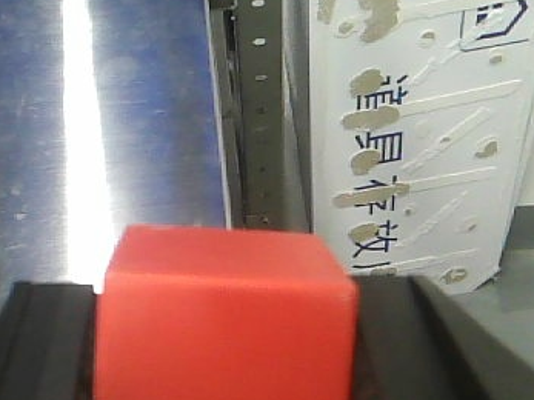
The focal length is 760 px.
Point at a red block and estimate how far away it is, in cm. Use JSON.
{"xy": [226, 326], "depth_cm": 9.1}
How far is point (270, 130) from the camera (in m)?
0.93
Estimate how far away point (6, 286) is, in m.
0.32
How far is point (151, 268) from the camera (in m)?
0.09
